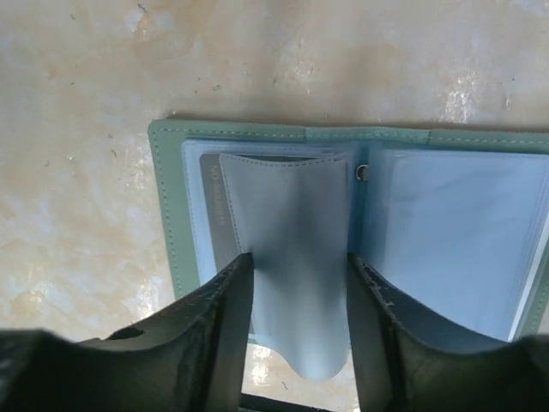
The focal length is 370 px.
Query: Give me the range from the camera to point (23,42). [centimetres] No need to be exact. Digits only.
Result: 14
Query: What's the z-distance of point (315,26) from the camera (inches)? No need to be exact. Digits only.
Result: 5
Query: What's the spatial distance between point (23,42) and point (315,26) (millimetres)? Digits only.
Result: 107
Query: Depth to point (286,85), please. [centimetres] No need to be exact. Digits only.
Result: 13
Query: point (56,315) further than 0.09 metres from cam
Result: yes
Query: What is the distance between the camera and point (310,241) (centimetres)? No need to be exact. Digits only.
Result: 13
